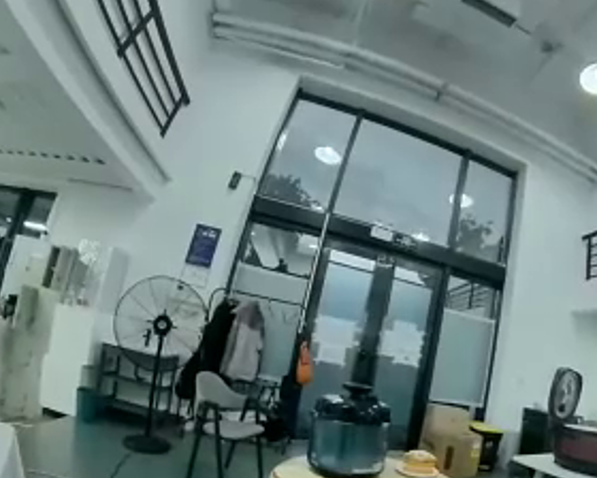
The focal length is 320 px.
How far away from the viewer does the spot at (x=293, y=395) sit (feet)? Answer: 10.7 feet
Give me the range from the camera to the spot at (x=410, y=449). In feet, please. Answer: 10.6 feet
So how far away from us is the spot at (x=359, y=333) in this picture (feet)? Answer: 12.4 feet
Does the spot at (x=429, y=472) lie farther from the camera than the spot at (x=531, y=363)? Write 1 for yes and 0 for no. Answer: 0
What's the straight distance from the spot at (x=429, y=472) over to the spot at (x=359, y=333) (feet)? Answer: 9.8 feet
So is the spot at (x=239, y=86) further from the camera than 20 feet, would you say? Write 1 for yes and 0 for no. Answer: 0
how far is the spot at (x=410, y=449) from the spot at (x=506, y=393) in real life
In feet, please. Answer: 4.8 feet
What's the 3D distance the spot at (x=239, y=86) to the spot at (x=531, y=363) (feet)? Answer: 17.7 feet
